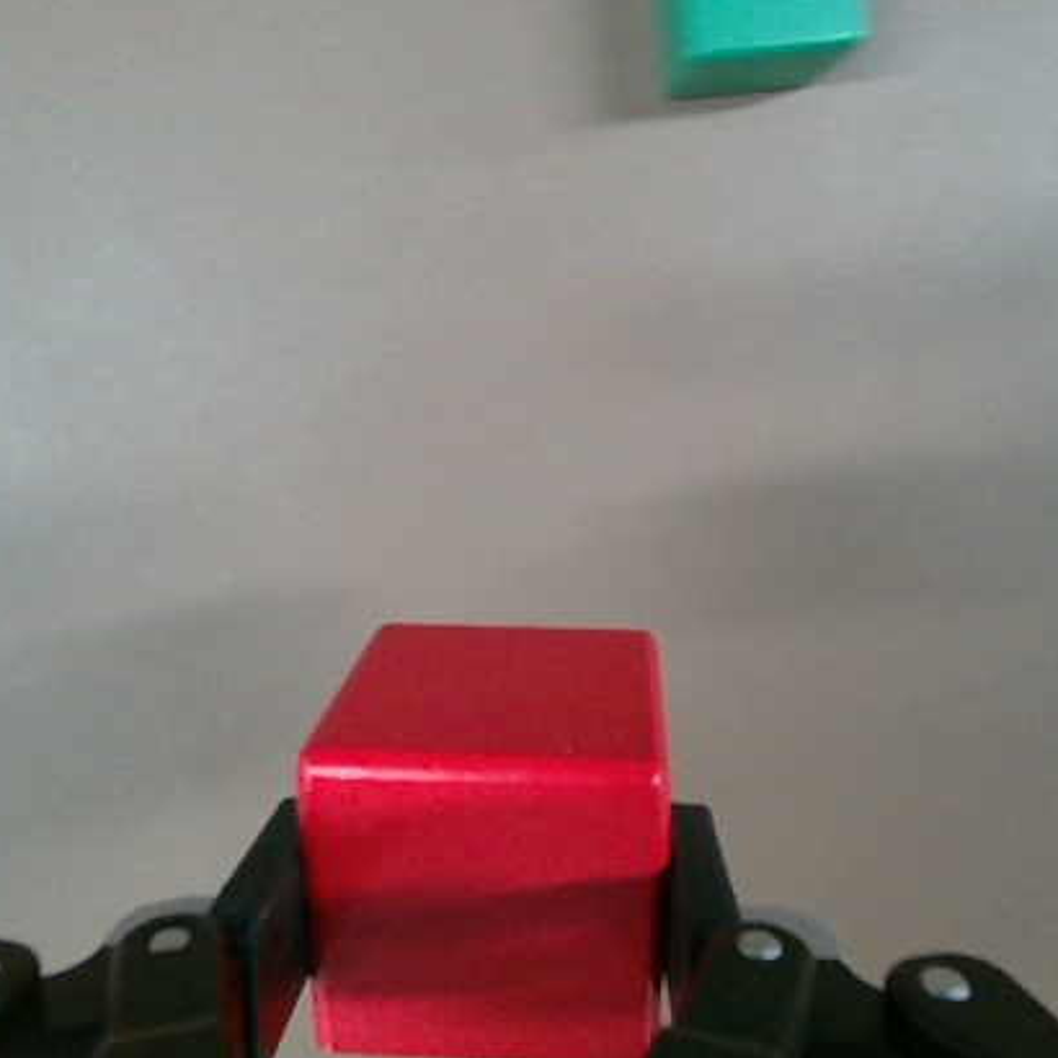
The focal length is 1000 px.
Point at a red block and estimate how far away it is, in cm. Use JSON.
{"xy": [486, 829], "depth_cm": 13.3}
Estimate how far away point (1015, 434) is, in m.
0.345
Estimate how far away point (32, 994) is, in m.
0.109
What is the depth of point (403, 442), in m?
0.337
